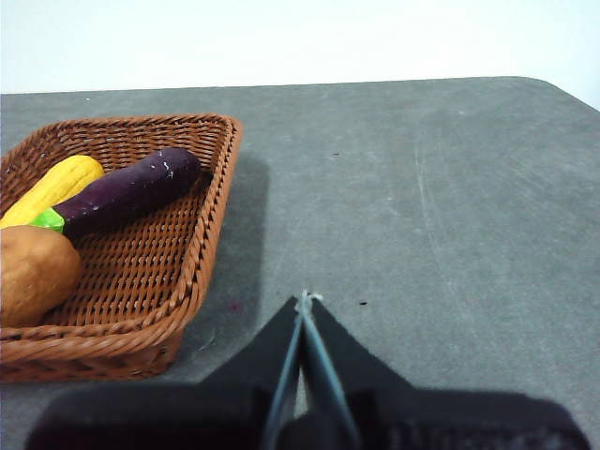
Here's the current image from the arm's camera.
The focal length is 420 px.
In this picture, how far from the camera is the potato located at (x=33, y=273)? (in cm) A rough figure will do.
24 centimeters.

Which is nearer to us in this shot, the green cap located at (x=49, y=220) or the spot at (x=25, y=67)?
The green cap located at (x=49, y=220).

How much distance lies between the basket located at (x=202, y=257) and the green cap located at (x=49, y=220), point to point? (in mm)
119 millimeters.

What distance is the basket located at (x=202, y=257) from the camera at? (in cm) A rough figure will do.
24 centimeters.

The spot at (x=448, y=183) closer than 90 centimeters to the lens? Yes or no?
Yes.

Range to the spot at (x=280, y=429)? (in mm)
87 millimeters.

